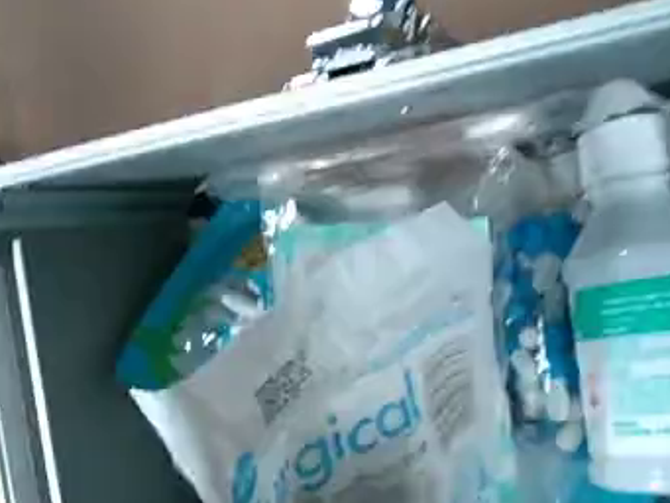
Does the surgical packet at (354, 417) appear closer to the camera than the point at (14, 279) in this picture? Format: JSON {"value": true}
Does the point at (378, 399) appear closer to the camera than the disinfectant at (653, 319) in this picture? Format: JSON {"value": true}
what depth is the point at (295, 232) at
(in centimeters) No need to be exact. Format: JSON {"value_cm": 22}
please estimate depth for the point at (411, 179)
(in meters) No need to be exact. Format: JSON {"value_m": 0.23}
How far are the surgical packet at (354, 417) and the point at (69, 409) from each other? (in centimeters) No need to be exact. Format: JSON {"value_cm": 11}
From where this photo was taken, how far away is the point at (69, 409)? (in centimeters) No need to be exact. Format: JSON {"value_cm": 23}
